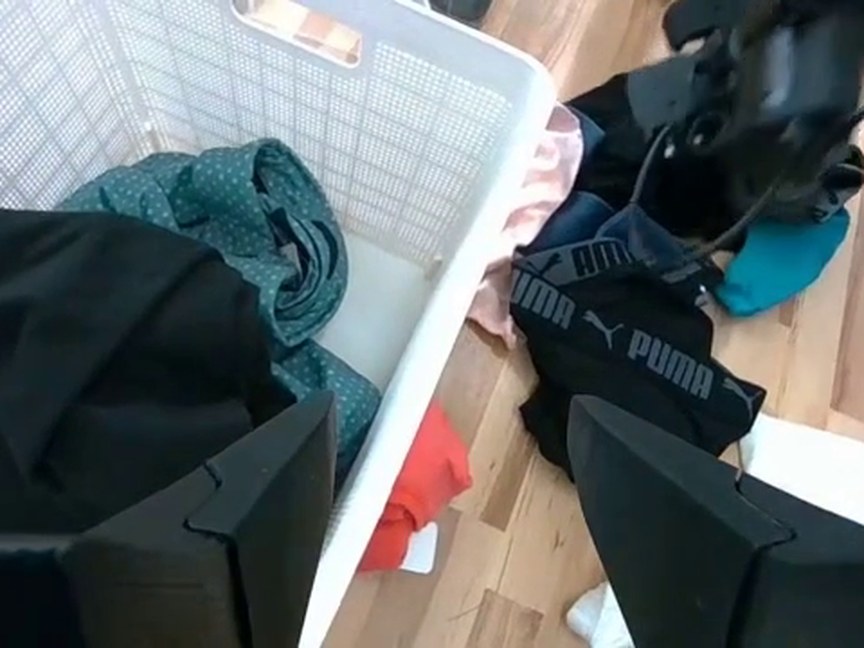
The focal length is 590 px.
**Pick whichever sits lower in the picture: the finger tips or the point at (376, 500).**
The point at (376, 500) is lower in the picture.

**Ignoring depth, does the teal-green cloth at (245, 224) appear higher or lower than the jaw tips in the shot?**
The teal-green cloth at (245, 224) is higher in the shot.

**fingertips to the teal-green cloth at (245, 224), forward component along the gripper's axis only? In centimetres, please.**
The gripper's remaining advance to be level with the teal-green cloth at (245, 224) is 31.8 centimetres.

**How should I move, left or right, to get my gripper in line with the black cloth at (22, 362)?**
Compared with the jaws, the black cloth at (22, 362) is off to the left.

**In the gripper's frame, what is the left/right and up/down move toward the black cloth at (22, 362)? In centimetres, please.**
To line the gripper up with the black cloth at (22, 362) in its own frame, it should move 16.5 centimetres to the left and 3.8 centimetres down.

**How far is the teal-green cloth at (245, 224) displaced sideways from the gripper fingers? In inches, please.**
The side-to-side move that centers the gripper on the teal-green cloth at (245, 224) is 4.8 inches to the left.

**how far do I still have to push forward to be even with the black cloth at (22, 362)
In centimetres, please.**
The approach-axis offset between the TCP and the black cloth at (22, 362) is 12.0 centimetres.

